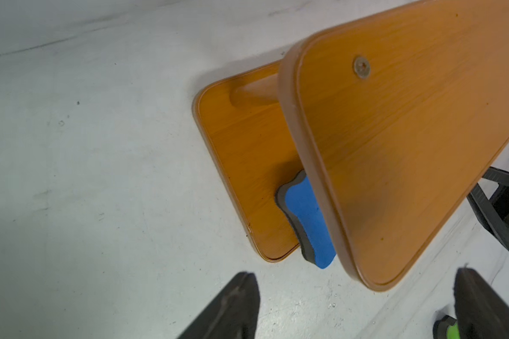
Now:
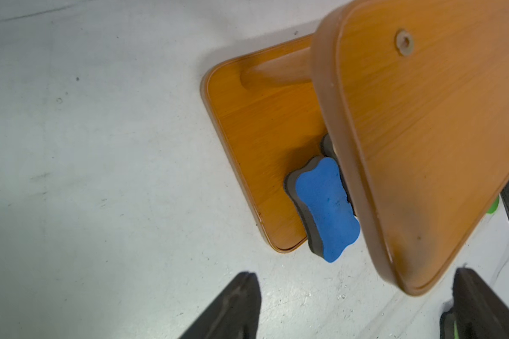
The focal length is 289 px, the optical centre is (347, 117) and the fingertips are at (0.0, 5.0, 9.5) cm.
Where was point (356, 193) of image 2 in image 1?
[321, 200]
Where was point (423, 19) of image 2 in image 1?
[380, 45]
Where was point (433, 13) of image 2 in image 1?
[389, 40]
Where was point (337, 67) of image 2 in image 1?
[298, 92]
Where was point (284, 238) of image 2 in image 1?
[273, 247]
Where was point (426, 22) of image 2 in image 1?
[383, 48]
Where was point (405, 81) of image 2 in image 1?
[364, 100]
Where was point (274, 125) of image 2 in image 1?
[263, 141]
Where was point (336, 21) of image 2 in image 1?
[297, 53]
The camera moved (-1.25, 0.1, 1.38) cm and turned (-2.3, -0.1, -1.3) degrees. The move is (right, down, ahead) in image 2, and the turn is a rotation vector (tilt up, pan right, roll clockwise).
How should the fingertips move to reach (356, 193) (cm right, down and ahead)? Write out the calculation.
In image 1: (321, 200)
Lens distortion: small
With the camera's turn undone = (321, 200) rotated by (2.3, 0.1, 1.3) degrees = (320, 187)
Shift in x = 320 - 356 = -36 px
Pixels from centre = 320 - 347 = -27 px
Depth = (focal length * move right - pixels from centre * move ahead) / shift = (289 * (-1.25) - (-27) * 1.38) / (-36) = (-361.25 - (-37.26)) / (-36) = -323.99 / (-36) = 9.0 cm
Right of the camera: about 0.3 cm
Down from the camera: about 2.2 cm
Offset = (right, down, depth) - fingertips = (0.3, 2.2, 9.0) - (0.0, 5.0, 9.5) = (0.3, -2.8, -0.5) cm
If I closed now, would that point be between the fingertips? no
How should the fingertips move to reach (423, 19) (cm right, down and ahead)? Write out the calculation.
In image 1: (380, 45)
Lens distortion: small
With the camera's turn undone = (380, 45) rotated by (2.3, 0.1, 1.3) degrees = (383, 33)
Shift in x = 383 - 423 = -40 px
Pixels from centre = 383 - 347 = 36 px
Depth = (focal length * move right - pixels from centre * move ahead) / shift = (289 * (-1.25) - 36 * 1.38) / (-40) = (-361.25 - 49.68) / (-40) = -410.93 / (-40) = 10.3 cm
Right of the camera: about 2.7 cm
Down from the camera: about -3.3 cm
Offset = (right, down, depth) - fingertips = (2.7, -3.3, 10.3) - (0.0, 5.0, 9.5) = (2.7, -8.3, 0.8) cm
If I closed now, would that point be between the fingertips? no
